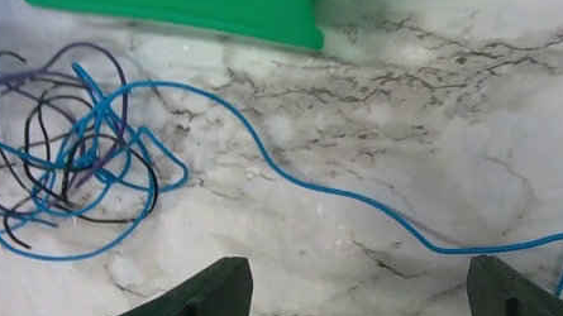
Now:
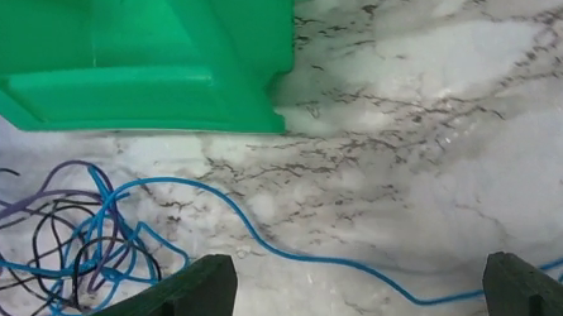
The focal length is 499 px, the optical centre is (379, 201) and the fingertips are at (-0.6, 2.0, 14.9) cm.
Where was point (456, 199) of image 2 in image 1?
[487, 150]
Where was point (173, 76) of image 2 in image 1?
out of view
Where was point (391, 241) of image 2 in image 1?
[411, 184]
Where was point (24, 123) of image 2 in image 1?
out of view
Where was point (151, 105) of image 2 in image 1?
out of view
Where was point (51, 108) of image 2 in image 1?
out of view
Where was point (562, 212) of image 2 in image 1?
out of view
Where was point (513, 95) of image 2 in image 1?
out of view
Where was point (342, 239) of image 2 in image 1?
[359, 175]
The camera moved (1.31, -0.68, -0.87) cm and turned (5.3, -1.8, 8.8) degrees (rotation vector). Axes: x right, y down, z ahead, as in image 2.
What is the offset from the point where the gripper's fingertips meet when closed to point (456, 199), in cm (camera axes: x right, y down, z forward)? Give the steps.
Same point in image 1: (487, 150)
Lens distortion: small
Corrected for the turn = (487, 150) rotated by (-5.3, 1.8, -8.8) degrees = (497, 179)
Shift in x = 497 - 456 = 41 px
Pixels from centre = 497 - 379 = 118 px
Depth = (focal length * move right - pixels from centre * move ahead) / shift = (499 * 1.31 - 118 * (-0.87)) / 41 = (653.69 - (-102.66)) / 41 = 756.35 / 41 = 18.4 cm
Right of the camera = (x - centre x) * depth / focal length = (456 - 379) * 18.4 / 499 = 2.8 cm
Down from the camera = (y - centre y) * depth / focal length = (199 - 201) * 18.4 / 499 = -0.1 cm
Offset = (right, down, depth) - fingertips = (2.8, -0.1, 18.4) - (-0.6, 2.0, 14.9) = (3.4, -2.1, 3.5) cm
Between the fingers? no
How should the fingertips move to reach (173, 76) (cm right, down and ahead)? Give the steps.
Same point in image 1: out of view, so can't triangulate
Depth by eye: about 15.9 cm
Right of the camera = (x - centre x) * depth / focal length = (173 - 379) * 15.9 / 499 = -6.6 cm
Down from the camera = (y - centre y) * depth / focal length = (76 - 201) * 15.9 / 499 = -4.0 cm
Offset = (right, down, depth) - fingertips = (-6.6, -4.0, 15.9) - (-0.6, 2.0, 14.9) = (-6.0, -6.0, 1.0) cm
Between the fingers? no
